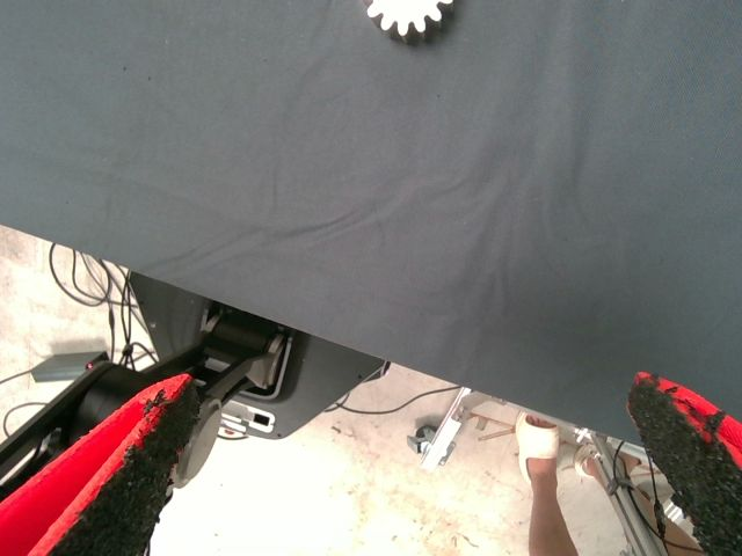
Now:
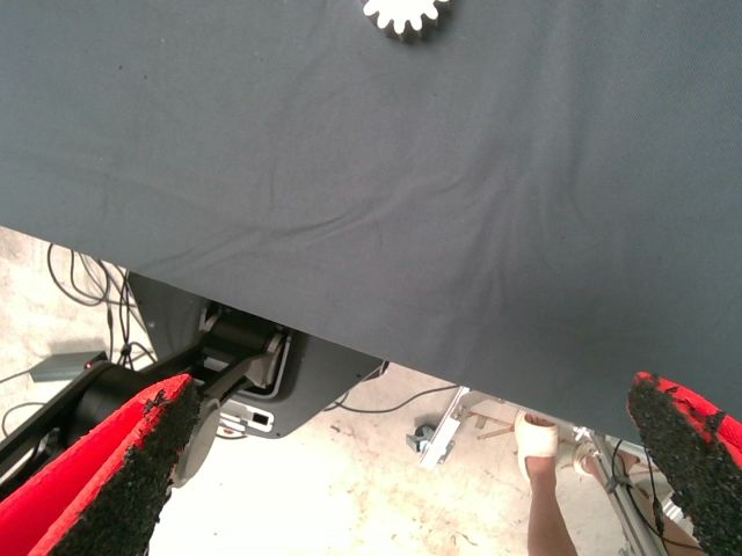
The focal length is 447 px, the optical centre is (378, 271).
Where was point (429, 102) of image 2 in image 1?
[432, 103]
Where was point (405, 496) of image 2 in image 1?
[405, 497]
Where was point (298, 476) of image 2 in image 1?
[299, 477]
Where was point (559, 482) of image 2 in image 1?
[560, 484]
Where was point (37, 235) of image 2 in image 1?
[39, 235]
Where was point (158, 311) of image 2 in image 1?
[159, 311]
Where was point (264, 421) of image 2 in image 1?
[265, 421]
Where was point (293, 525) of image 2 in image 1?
[294, 526]
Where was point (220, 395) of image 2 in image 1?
[222, 396]
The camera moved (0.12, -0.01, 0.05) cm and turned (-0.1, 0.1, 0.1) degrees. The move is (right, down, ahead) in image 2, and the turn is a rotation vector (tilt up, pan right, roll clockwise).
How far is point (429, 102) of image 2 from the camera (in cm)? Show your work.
Same point in image 1: (432, 103)
Lens distortion: small
With the camera's turn undone = (432, 103) rotated by (0.1, -0.1, -0.1) degrees = (431, 102)
Parallax in x = 431 - 429 = 2 px, too small to triangulate
Depth ≈ 28.9 cm
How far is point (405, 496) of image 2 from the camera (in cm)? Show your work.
Same point in image 1: (405, 497)
Lens distortion: small
With the camera's turn undone = (405, 497) rotated by (0.1, -0.1, -0.1) degrees = (405, 496)
Parallax in x = 405 - 405 = 0 px, too small to triangulate
Depth ≈ 143.8 cm
